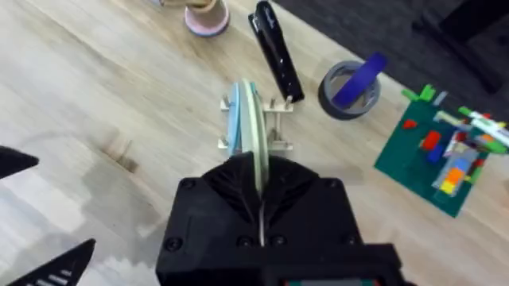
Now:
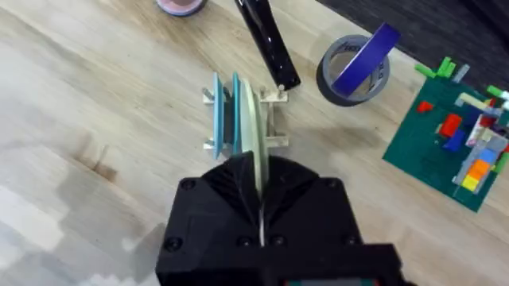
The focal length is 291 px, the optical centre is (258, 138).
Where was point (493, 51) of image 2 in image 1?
[474, 91]
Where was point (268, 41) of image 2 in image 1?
[279, 62]
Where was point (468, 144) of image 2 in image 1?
[445, 155]
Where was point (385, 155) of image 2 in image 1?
[376, 163]
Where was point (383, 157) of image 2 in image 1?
[374, 165]
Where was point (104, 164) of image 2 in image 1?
[127, 157]
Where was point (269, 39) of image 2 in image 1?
[281, 60]
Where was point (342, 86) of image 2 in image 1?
[339, 100]
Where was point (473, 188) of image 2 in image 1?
[450, 192]
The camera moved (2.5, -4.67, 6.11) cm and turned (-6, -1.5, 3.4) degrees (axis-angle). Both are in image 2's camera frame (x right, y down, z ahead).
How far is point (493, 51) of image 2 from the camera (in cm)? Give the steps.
Same point in image 1: (474, 91)
Lens distortion: small
With the camera's turn undone = (474, 91) rotated by (6, 1.5, -3.4) degrees = (488, 44)
Disparity in y = 44 - 51 = -7 px, too small to triangulate
Estimated depth ≈ 130.2 cm
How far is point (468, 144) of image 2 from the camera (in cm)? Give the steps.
Same point in image 1: (445, 155)
Lens distortion: small
With the camera's turn undone = (445, 155) rotated by (6, 1.5, -3.4) degrees = (456, 113)
Disparity in y = 113 - 144 = -31 px
Pixels from centre = 113 - 138 = -25 px
Depth = (focal length * move down - pixels from centre * move ahead) / disparity = (291 * (-4.67) - (-25) * 6.11) / (-31) = (-1358.97 - (-152.75)) / (-31) = -1206.22 / (-31) = 38.9 cm
